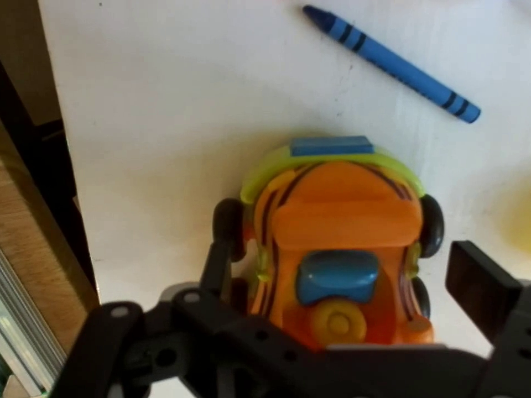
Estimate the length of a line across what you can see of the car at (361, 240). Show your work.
Physical size: about 6.0 cm
Edges: (256, 246), (420, 237)
Size in the image = sqrt((420 - 256)^2 + (246 - 237)^2) = 164 px
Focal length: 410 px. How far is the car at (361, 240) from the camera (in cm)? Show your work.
Distance from the camera = focal length * physical size / size in the image = 410 * 6.0 / 164 = 15.0 cm
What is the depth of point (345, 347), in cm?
9.7
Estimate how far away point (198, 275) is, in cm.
20.6
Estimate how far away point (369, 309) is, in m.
0.150
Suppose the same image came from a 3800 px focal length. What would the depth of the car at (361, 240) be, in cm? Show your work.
Distance from the camera = focal length * physical size / size in the image = 3800 * 6.0 / 164 = 139.0 cm
